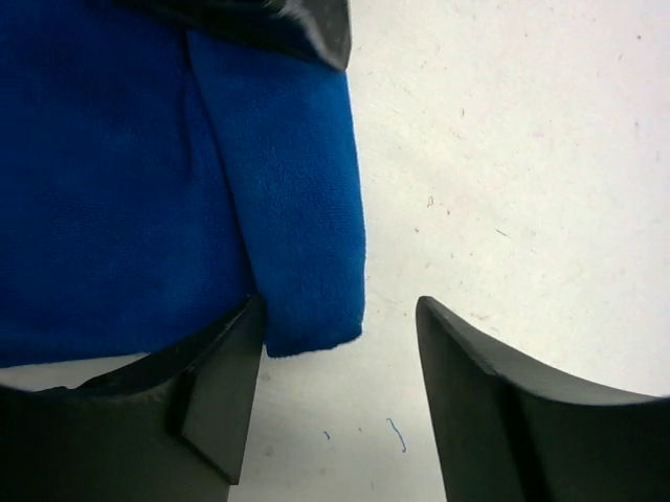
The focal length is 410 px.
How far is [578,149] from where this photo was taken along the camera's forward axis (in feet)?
1.047

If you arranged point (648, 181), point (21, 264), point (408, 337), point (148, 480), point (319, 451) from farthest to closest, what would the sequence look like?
point (648, 181)
point (408, 337)
point (319, 451)
point (21, 264)
point (148, 480)

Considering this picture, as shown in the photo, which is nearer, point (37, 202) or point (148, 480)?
point (148, 480)

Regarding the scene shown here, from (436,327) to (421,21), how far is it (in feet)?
0.674

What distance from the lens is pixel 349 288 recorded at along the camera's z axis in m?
0.154

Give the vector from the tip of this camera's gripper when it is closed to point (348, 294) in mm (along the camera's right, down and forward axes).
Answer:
(3, -4, 5)

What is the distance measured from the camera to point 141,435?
0.061 meters

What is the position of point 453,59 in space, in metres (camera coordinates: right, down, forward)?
(0.069, -0.125, 0.257)

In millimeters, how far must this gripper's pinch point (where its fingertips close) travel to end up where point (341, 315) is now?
6

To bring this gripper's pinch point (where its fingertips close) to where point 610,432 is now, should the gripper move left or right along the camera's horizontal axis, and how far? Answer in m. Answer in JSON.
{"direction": "right", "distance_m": 0.033}

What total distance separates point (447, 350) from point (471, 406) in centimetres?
2.1

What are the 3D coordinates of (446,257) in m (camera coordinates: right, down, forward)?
(0.062, 0.000, 0.249)

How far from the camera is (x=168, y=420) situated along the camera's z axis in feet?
0.230

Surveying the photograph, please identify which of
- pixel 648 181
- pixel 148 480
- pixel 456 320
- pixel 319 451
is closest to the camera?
pixel 148 480

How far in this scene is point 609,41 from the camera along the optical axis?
1.132 ft

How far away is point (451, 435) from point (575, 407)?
2.46 inches

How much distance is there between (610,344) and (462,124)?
224 millimetres

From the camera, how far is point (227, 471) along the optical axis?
0.343ft

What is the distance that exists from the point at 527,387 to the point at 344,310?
0.295 feet

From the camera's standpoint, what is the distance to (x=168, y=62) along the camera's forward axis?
156 millimetres

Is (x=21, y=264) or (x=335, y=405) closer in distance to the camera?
(x=21, y=264)

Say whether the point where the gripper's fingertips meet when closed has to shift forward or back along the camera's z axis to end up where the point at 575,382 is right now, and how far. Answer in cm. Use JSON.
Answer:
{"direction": "back", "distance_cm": 7.4}

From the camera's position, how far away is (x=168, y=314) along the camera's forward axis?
165mm

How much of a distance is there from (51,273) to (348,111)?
0.126 metres

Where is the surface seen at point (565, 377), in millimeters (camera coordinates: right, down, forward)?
(43, 23, 79)

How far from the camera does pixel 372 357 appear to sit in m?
0.222

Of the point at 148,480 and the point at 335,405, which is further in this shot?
the point at 335,405
